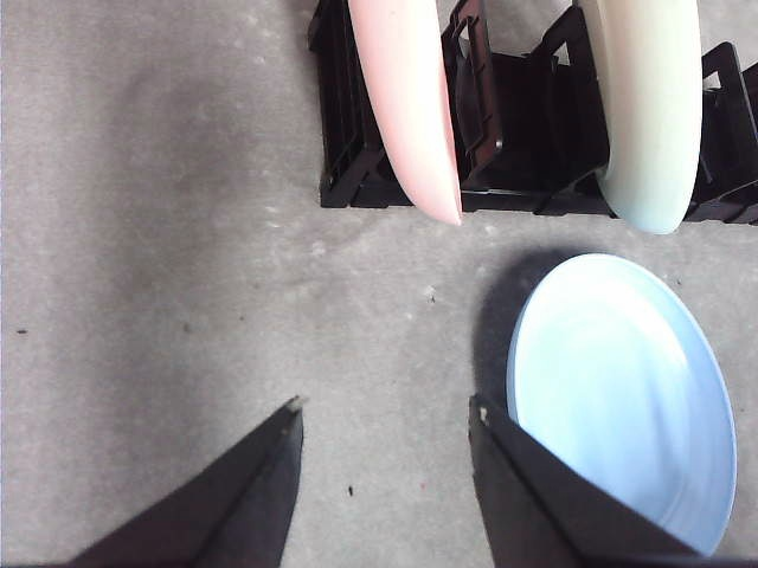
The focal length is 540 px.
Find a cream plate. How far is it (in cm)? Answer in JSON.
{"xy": [646, 108], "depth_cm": 25.7}
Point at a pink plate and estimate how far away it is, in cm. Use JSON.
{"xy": [410, 95], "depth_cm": 21.7}
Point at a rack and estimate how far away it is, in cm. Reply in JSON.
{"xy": [521, 130], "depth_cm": 38.1}
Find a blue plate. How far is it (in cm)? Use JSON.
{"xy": [621, 391], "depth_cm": 37.8}
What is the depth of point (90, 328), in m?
0.27
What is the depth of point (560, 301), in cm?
37.6
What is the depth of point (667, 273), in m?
0.42
